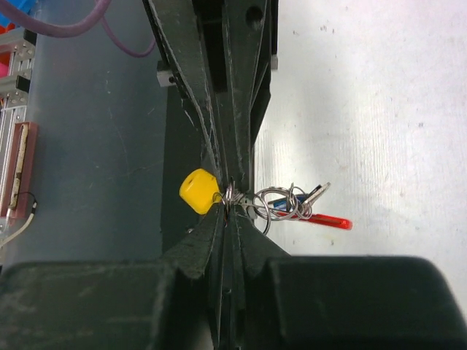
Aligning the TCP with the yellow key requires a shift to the left.
